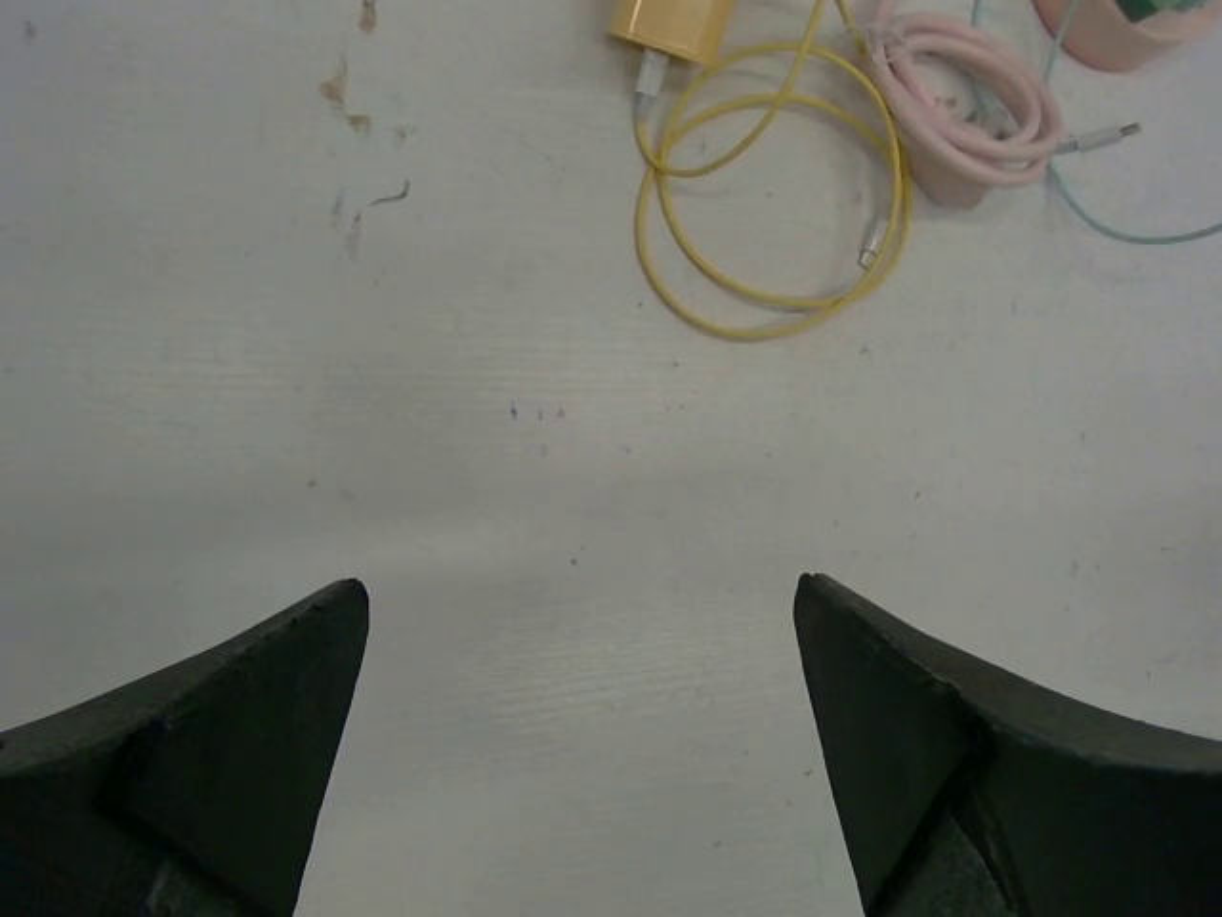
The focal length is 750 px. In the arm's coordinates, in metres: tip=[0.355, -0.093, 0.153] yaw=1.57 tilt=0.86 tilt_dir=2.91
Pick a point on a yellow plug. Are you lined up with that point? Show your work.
Yellow plug: at (684, 29)
Where the gripper would land, going straight down: (500, 524)
Error right in the image ≈ 0.064 m
Error up in the image ≈ 0.184 m
Image right, in the arm's axes = (cos(yaw), sin(yaw)) = (cos(1.57), sin(1.57)) = (0.001, 1.000)
Image up, in the arm's axes = (-sin(yaw), cos(yaw)) = (-1.000, 0.001)
Move = error right * image right + error up * image up = 0.064 * (0.001, 1.000) + 0.184 * (-1.000, 0.001) = (-0.184, 0.064) m
Goal = tip + move = (0.355, -0.093) + (-0.184, 0.064) = (0.171, -0.029) m
Length of the move = sqrt((-0.184)^2 + 0.064^2) = 0.195 m
Lined up (within 0.02 m)? 0.195 >= 0.02, so no
